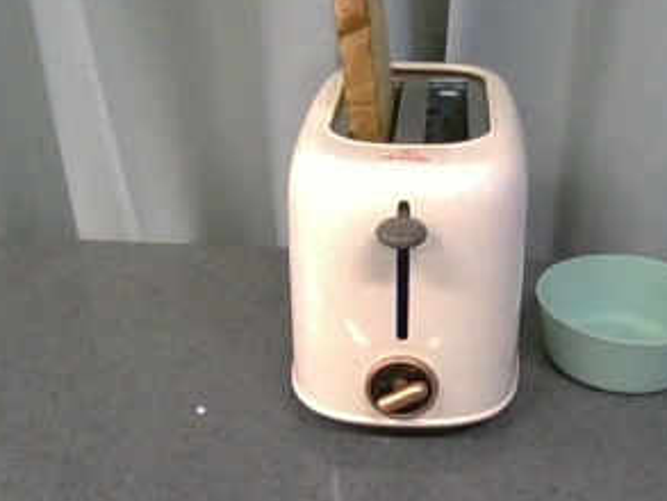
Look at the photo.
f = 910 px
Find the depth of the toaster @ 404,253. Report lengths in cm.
That's 45.6 centimeters.
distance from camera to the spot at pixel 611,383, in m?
The depth is 0.548 meters.
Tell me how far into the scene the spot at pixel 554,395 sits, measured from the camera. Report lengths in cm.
Roughly 55.7 centimeters.
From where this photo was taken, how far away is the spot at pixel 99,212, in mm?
The camera is 781 millimeters from the spot at pixel 99,212.
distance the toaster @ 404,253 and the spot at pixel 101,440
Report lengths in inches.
About 8.5 inches apart.
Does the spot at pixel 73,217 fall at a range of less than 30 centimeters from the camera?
no
